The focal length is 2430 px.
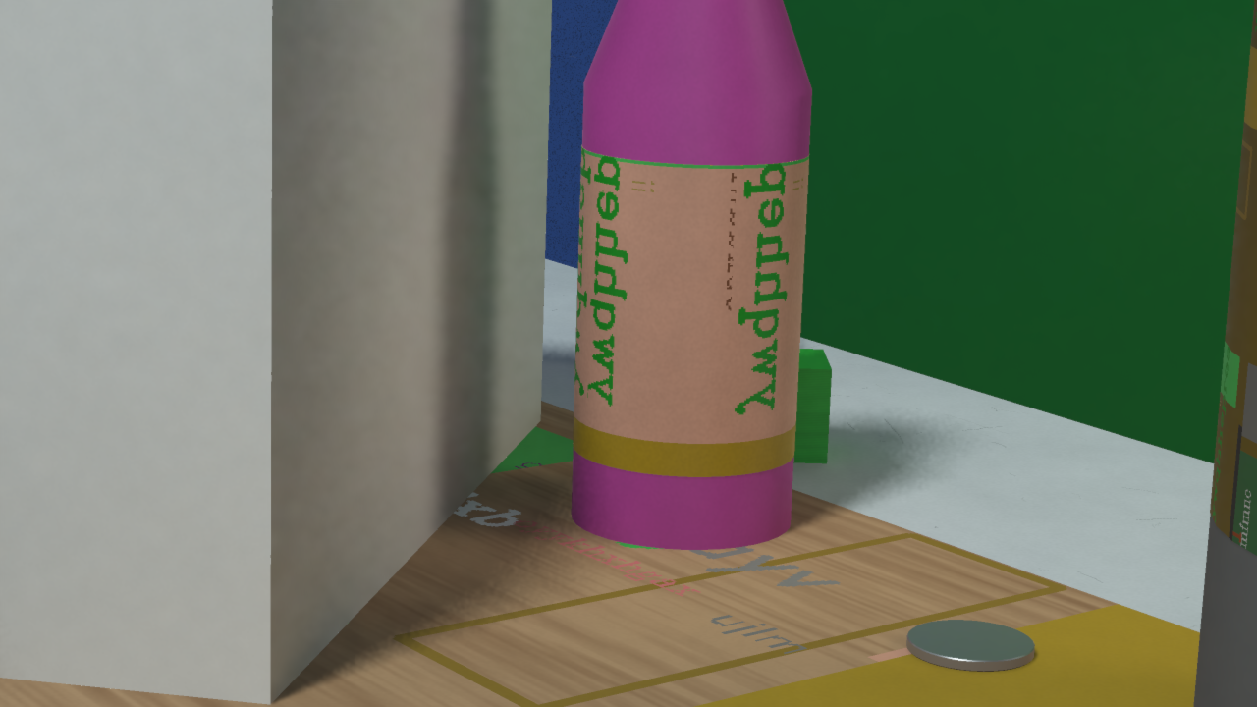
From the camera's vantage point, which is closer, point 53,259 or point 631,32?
point 53,259

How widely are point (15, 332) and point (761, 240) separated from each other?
153mm

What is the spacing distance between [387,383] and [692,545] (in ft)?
0.247

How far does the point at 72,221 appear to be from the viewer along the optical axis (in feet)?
1.248

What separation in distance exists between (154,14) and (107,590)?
0.093 meters

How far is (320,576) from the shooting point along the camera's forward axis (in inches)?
16.27

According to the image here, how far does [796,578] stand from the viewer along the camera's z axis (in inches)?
18.37

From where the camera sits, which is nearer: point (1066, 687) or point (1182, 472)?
point (1066, 687)

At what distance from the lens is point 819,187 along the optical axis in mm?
1039

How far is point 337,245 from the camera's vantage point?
16.11 inches

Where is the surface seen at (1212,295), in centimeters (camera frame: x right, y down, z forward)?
(20.7, -2.1, 85.9)

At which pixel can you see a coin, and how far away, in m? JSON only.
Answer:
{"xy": [970, 645], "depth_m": 0.425}

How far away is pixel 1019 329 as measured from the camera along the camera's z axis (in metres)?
0.943

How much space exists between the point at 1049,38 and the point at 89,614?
1.964 feet

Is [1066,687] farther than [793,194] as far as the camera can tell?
No

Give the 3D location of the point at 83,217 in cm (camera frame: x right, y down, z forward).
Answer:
(-8.5, -2.1, 38.0)

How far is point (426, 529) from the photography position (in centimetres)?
48.2

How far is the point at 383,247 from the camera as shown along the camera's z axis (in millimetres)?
437
